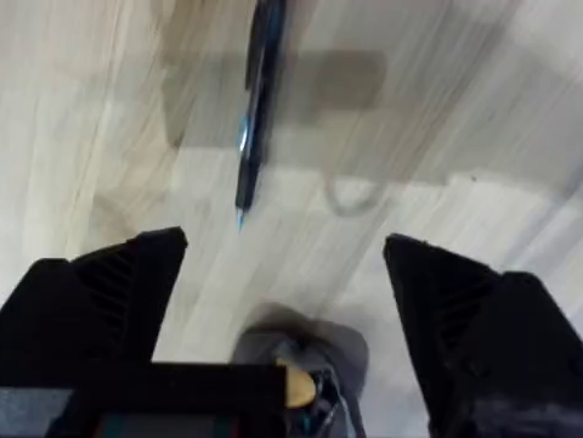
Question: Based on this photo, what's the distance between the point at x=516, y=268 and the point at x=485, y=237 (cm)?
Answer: Around 3.3 cm.

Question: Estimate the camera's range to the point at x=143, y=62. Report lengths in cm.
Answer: Looks like 24.7 cm.

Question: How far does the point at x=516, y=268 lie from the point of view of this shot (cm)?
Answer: Its depth is about 29.4 cm.

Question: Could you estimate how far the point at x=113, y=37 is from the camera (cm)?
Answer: Somewhere near 24.1 cm.

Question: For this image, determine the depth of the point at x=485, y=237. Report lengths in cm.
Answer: Estimated at 28.4 cm.

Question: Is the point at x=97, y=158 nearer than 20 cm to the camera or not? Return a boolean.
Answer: False

